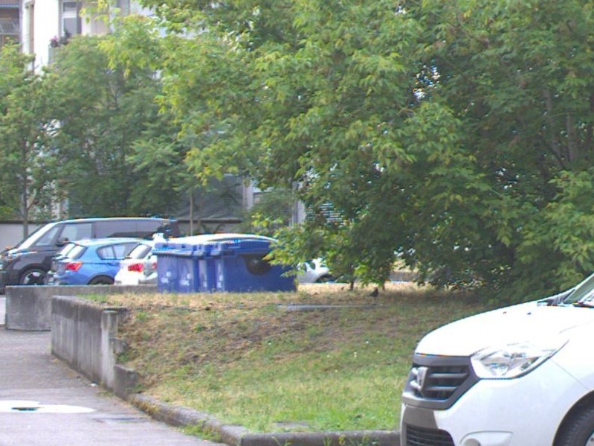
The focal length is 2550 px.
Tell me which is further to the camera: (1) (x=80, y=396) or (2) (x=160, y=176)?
(2) (x=160, y=176)

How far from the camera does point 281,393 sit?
22470 mm

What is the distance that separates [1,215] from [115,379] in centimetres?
5201

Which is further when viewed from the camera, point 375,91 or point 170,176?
point 170,176

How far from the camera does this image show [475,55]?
79.5ft

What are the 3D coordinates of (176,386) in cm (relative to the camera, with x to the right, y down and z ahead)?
(-113, 152, 2399)

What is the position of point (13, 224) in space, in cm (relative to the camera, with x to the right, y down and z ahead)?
(-857, 3, 7775)

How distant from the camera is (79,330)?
30667 mm

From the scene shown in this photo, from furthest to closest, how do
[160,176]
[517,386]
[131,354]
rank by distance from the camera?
[160,176], [131,354], [517,386]

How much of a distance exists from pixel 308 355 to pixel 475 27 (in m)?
3.46

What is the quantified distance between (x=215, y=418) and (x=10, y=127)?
2283 inches

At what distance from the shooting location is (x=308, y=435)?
1865 centimetres

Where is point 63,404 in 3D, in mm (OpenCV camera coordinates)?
(-2275, 1754, 25028)

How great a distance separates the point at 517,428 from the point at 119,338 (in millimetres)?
13984

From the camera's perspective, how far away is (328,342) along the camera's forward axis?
79.8 ft

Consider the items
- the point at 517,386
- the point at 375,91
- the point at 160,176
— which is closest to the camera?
the point at 517,386

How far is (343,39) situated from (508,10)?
80.7 inches

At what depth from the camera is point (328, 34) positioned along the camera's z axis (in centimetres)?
2385

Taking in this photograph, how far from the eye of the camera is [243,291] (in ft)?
106

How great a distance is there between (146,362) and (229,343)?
2.70ft

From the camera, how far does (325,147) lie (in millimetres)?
25996

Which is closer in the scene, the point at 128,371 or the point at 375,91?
the point at 375,91

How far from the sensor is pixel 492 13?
75.1ft
